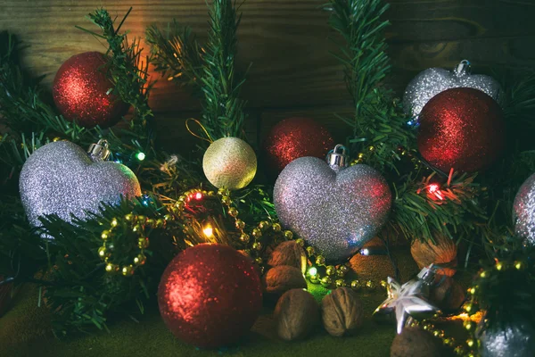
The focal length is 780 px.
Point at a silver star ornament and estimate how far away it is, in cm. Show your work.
Location: (407, 300)
Edge pixels: (375, 317), (433, 275)
Apparent size = sqrt((433 - 375)^2 + (317 - 275)^2) = 72 px
True size ≈ 5.0 cm
Depth = focal length * true size / apparent size = 780 * 5.0 / 72 = 54.2 cm
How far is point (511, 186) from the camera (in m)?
0.65
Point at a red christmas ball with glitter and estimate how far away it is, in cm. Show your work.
Location: (209, 295)
Edge pixels: (171, 331), (249, 259)
Apparent size = sqrt((249 - 171)^2 + (331 - 259)^2) = 106 px
True size ≈ 7.0 cm
Depth = focal length * true size / apparent size = 780 * 7.0 / 106 = 51.5 cm
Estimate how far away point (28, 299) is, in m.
0.59
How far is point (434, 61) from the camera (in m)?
0.73
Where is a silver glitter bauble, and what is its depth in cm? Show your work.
Location: (72, 181)
Edge pixels: (19, 186), (135, 177)
Apparent size = sqrt((135 - 19)^2 + (186 - 177)^2) = 116 px
True size ≈ 9.4 cm
Depth = focal length * true size / apparent size = 780 * 9.4 / 116 = 63.2 cm
